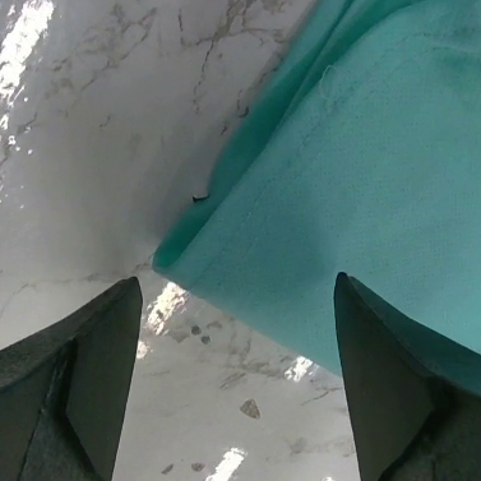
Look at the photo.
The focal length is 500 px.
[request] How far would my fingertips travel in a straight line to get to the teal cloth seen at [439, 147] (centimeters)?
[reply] 8.2 centimeters
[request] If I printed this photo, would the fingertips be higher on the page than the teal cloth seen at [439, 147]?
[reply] no
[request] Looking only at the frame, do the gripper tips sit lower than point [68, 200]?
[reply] yes
